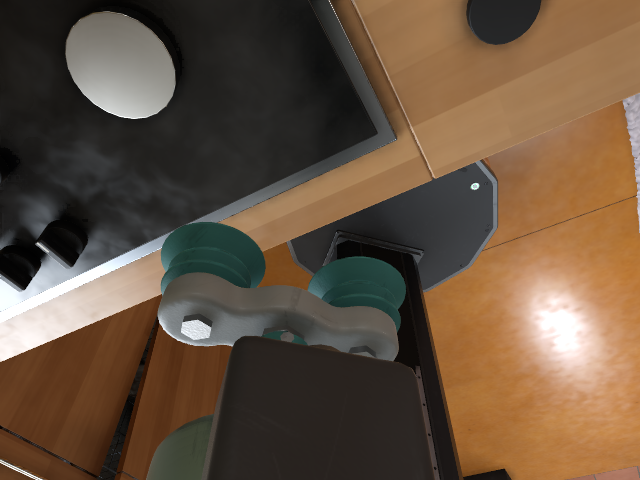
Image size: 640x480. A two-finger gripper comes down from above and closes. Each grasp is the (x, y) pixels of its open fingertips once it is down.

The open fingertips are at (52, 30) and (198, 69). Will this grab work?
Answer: Yes

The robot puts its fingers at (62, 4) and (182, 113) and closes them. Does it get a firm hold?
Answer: Yes

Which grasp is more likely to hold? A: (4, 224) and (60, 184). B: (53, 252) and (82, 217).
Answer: B

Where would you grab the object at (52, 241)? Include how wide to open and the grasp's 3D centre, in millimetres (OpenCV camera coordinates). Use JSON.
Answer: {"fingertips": [[31, 207], [102, 261]], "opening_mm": 66, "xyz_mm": [-198, -3, 370]}

